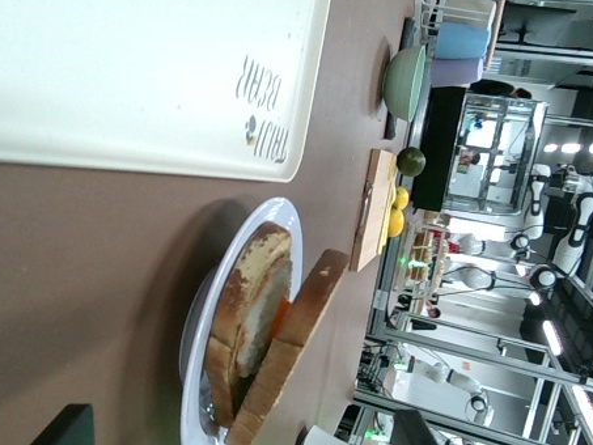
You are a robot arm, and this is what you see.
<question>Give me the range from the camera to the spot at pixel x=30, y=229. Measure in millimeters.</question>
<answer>~197 millimeters</answer>
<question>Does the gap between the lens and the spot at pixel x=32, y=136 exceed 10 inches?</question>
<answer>no</answer>
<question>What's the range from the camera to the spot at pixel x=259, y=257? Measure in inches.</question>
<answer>~13.1 inches</answer>
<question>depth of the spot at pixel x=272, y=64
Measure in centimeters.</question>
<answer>~40.2 centimeters</answer>
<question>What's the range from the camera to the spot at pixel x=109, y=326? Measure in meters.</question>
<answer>~0.259 meters</answer>
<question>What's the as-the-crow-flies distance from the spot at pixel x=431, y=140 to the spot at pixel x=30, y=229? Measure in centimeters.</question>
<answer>~188.1 centimeters</answer>
